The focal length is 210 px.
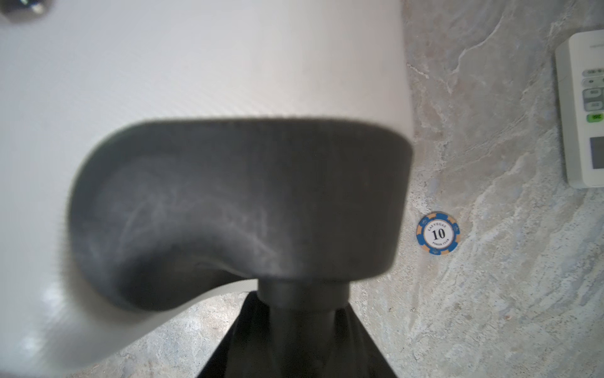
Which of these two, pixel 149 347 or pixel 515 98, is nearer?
pixel 515 98

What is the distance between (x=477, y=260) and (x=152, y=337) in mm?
388

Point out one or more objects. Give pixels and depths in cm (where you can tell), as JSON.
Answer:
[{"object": "poker chip", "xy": [438, 233], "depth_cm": 21.9}, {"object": "remote", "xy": [585, 111]}]

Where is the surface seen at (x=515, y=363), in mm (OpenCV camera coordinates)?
(221, 146, 206)

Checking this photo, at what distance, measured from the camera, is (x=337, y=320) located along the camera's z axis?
0.06m

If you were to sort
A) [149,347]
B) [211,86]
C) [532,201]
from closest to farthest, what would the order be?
1. [211,86]
2. [532,201]
3. [149,347]

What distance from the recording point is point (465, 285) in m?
0.22

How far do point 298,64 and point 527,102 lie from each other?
0.980ft

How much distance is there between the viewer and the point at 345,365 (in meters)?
0.05

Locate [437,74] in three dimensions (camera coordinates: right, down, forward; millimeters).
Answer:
(158, -130, 228)

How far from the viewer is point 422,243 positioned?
0.22 metres

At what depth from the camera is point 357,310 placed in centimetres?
23.2

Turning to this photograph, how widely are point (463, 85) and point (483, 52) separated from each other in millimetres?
36

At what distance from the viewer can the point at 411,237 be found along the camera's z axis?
0.23 m

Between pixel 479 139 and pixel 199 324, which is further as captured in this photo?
pixel 199 324

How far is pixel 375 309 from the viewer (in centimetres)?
23.0

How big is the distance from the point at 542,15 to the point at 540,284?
248 millimetres

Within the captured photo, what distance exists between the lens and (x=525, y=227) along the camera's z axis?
0.21m
